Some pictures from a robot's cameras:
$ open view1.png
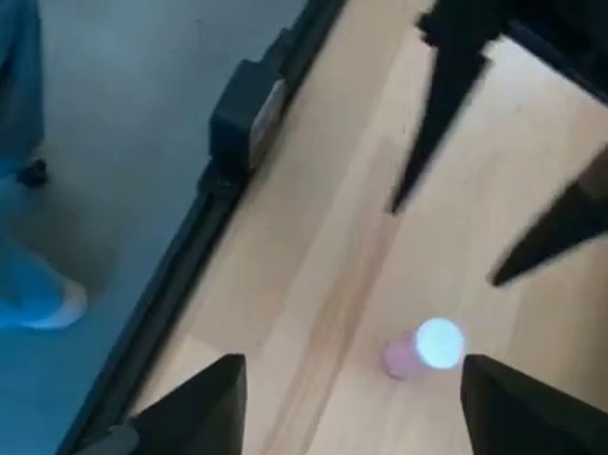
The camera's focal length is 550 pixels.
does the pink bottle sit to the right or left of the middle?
right
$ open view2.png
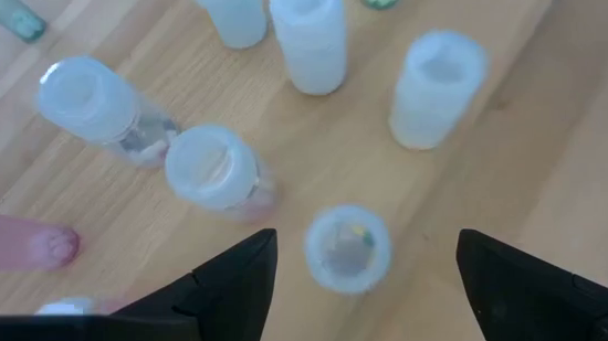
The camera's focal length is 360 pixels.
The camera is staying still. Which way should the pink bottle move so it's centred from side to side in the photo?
right
